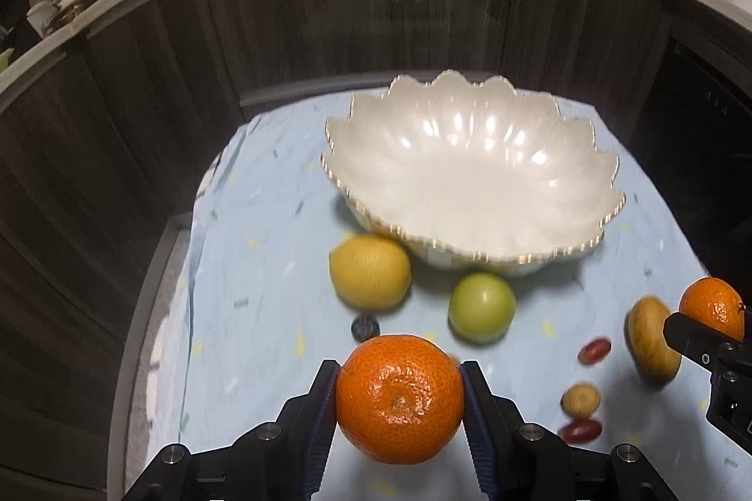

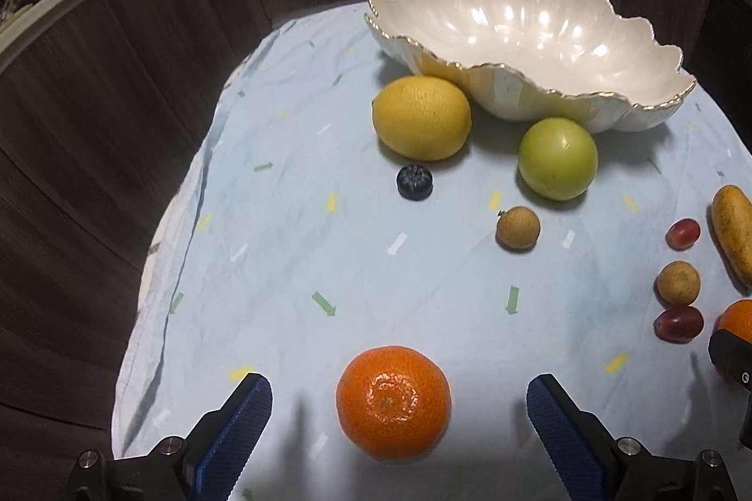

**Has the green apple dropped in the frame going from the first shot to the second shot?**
No

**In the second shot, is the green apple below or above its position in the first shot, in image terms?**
Above

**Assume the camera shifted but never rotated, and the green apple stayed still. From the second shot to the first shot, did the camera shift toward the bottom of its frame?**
No

